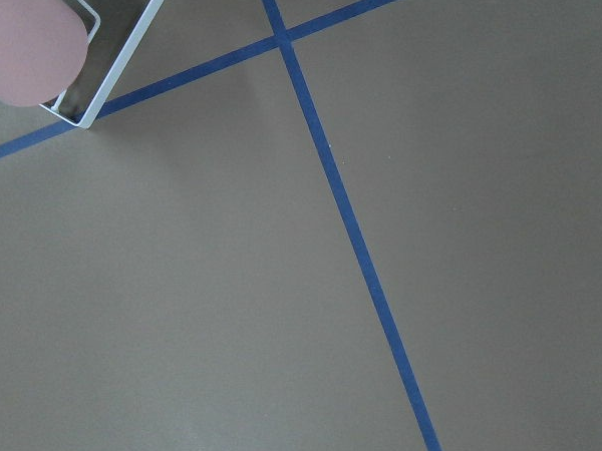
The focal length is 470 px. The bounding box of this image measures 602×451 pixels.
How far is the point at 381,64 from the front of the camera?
0.35 metres

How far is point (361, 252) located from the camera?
36.3 cm

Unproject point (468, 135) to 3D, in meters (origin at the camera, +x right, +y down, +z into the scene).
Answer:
(0.127, -0.068, 0.354)

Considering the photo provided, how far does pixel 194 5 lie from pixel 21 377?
12.98 inches

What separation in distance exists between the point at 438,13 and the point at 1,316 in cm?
42.1

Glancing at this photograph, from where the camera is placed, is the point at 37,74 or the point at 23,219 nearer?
the point at 37,74

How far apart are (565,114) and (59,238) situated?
1.326ft

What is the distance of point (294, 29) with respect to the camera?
358 millimetres

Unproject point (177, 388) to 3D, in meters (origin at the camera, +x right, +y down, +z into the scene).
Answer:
(-0.099, 0.131, 0.375)

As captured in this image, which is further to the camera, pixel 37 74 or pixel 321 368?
pixel 321 368

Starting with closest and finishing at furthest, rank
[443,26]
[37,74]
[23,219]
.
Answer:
[37,74] < [443,26] < [23,219]

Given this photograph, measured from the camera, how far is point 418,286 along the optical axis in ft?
1.19

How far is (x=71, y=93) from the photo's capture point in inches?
14.36

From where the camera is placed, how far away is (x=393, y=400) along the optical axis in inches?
14.42

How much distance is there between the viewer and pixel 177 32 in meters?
0.36

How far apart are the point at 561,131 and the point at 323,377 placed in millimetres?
262

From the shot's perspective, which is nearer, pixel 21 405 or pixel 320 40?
pixel 320 40

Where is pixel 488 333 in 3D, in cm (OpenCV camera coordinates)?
(14.4, 8.3, 36.0)

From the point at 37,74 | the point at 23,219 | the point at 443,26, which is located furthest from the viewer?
the point at 23,219

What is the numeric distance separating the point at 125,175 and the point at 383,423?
0.28 meters

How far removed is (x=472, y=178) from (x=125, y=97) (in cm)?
27.6

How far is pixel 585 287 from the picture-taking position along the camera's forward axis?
354mm

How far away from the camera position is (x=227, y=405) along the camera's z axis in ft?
1.23
